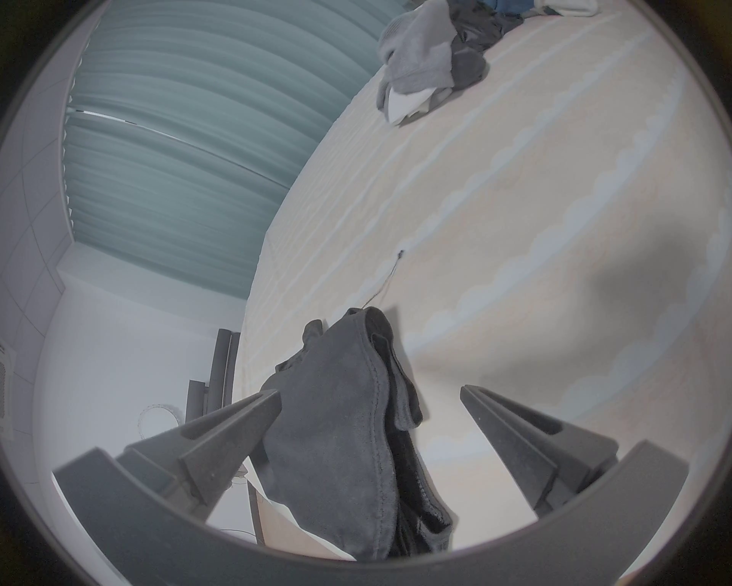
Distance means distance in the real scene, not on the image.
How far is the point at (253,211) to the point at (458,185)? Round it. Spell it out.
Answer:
One hundred seventy-six centimetres
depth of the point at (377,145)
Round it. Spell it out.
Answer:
Twenty-nine centimetres
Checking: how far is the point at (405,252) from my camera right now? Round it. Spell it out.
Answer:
Seventeen centimetres
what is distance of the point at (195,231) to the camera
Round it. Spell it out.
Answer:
One hundred forty-three centimetres
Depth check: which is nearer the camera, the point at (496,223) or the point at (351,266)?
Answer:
The point at (496,223)
